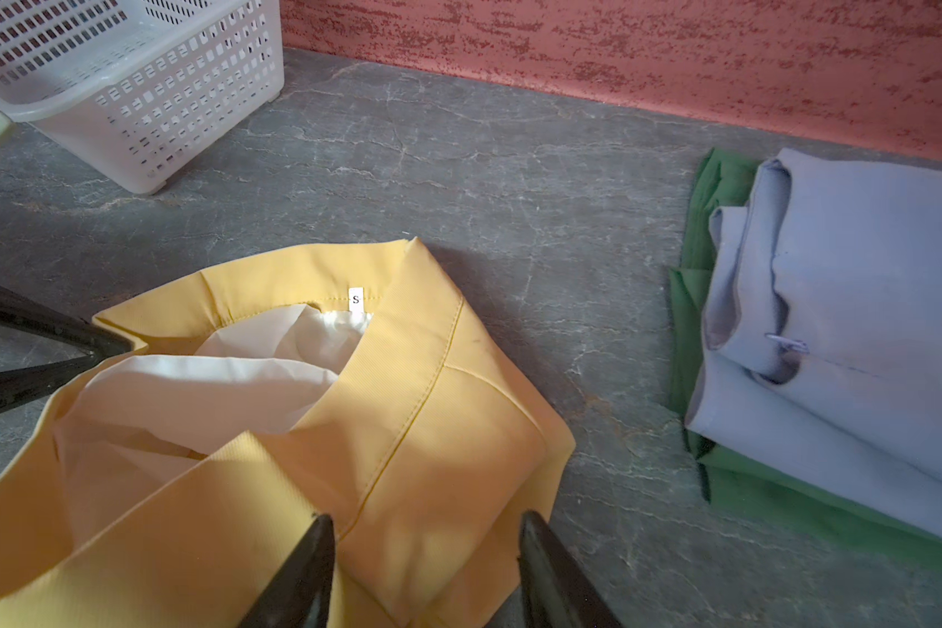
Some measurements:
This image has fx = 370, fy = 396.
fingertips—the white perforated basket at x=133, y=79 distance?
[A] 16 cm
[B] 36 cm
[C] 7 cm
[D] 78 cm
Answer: [B] 36 cm
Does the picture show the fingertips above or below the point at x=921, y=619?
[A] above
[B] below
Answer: [A] above
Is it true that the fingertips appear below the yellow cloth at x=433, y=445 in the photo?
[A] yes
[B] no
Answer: [A] yes
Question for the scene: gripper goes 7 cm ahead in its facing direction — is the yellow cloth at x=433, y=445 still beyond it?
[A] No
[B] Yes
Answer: [A] No
